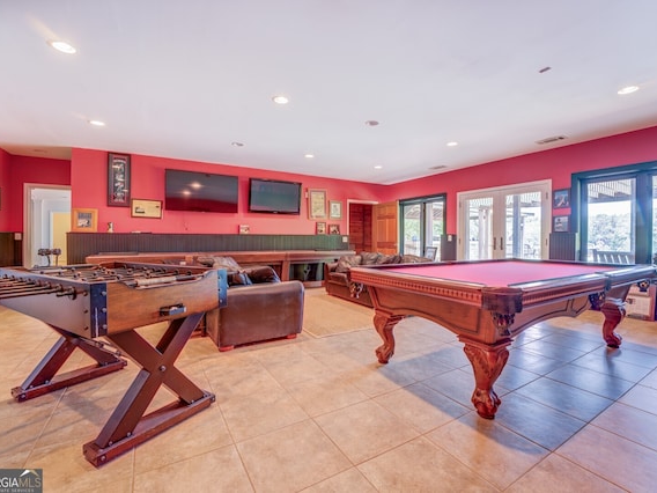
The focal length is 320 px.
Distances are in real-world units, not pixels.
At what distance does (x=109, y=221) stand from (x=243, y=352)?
4354 mm

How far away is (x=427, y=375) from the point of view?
245cm

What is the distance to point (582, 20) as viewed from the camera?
213 centimetres

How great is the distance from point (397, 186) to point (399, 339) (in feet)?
19.6

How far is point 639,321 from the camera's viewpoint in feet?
13.2

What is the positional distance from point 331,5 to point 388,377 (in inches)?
104

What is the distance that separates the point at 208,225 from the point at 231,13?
4986 mm

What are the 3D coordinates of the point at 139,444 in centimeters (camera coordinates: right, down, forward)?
(-98, 104, 168)

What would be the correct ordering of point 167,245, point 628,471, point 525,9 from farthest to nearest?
1. point 167,245
2. point 525,9
3. point 628,471

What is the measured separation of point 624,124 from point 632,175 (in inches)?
31.4

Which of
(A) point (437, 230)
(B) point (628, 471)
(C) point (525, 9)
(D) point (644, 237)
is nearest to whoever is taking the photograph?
(B) point (628, 471)

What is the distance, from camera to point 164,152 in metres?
5.80

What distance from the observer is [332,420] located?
6.14 ft

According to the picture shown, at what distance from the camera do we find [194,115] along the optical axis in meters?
4.02

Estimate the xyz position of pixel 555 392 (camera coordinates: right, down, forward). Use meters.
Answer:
(1.60, 1.03, 2.16)

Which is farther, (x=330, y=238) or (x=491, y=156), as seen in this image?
(x=330, y=238)

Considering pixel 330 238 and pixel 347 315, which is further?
pixel 330 238

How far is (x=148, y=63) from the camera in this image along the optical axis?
2.81 meters

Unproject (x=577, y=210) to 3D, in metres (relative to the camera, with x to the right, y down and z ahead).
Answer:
(4.01, -0.58, 4.90)

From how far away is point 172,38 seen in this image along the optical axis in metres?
2.45

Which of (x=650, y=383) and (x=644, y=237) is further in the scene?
(x=644, y=237)

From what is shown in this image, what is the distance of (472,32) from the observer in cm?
230

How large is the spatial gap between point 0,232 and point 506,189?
29.3ft
